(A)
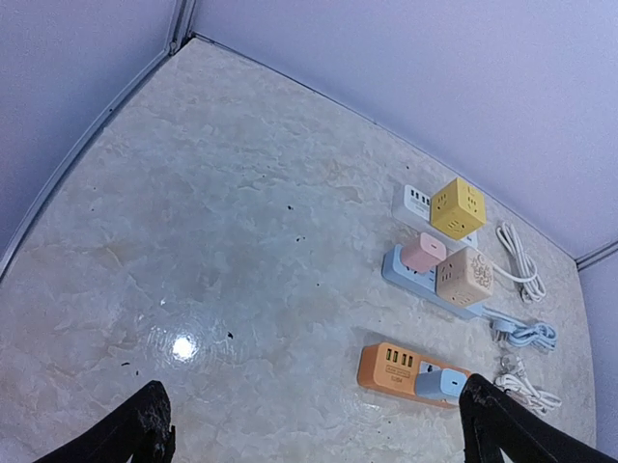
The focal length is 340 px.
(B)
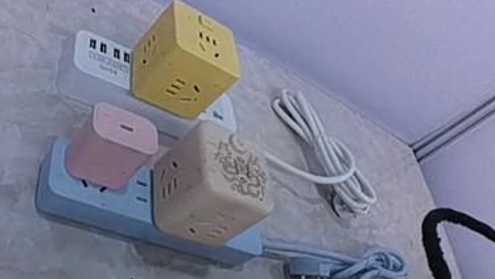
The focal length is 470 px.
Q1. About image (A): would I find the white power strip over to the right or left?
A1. right

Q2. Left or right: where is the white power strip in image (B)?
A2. left

